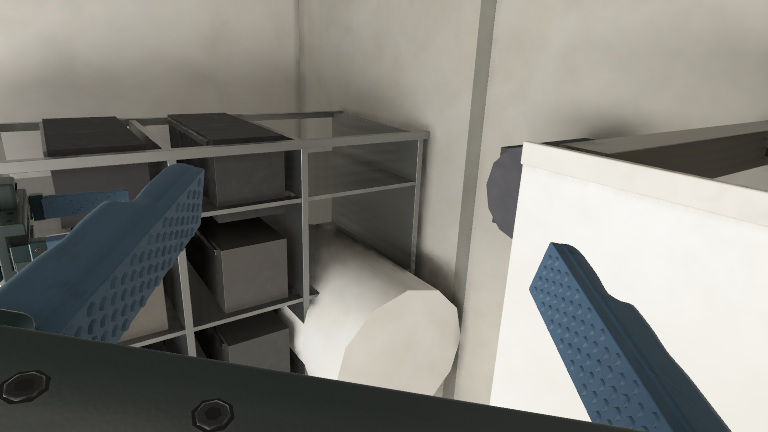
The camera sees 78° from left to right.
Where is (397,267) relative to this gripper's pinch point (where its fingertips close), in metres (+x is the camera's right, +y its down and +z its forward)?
(0.058, 0.210, 1.826)

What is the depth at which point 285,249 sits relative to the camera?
1755 mm

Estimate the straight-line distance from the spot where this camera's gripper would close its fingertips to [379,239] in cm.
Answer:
212.7

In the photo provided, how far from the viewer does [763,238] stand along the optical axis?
416 millimetres

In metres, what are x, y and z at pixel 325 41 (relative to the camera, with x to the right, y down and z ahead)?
(-0.310, -0.925, 2.513)

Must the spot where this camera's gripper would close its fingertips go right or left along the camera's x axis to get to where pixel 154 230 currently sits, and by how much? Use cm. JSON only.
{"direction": "left", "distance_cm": 5.1}

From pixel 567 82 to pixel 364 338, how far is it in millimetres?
1058

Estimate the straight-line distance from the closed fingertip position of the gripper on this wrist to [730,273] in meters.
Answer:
0.44

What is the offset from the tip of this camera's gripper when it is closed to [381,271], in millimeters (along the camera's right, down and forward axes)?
(-8, 213, 1710)

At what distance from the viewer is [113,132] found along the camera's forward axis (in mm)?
1537

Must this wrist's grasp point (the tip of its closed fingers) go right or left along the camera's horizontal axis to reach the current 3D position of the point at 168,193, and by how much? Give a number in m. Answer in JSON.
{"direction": "left", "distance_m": 0.054}

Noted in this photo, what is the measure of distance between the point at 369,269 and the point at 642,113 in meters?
1.09

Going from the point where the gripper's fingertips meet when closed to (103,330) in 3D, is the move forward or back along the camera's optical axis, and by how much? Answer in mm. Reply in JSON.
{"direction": "back", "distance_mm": 59}

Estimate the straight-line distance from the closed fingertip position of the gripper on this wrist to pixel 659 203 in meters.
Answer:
0.44

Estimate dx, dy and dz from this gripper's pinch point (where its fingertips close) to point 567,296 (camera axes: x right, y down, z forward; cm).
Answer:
(5.5, 1.8, -1.5)

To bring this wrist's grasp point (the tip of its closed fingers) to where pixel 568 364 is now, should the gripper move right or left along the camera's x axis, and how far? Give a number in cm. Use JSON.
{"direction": "right", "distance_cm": 5.2}

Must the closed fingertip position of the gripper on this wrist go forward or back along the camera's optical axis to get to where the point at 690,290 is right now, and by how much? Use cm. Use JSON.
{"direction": "forward", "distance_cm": 31.9}

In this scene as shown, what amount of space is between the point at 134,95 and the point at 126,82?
68 millimetres

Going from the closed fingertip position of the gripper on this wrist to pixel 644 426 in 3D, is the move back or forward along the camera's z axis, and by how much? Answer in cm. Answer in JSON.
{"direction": "back", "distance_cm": 5.5}

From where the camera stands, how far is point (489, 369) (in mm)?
1867
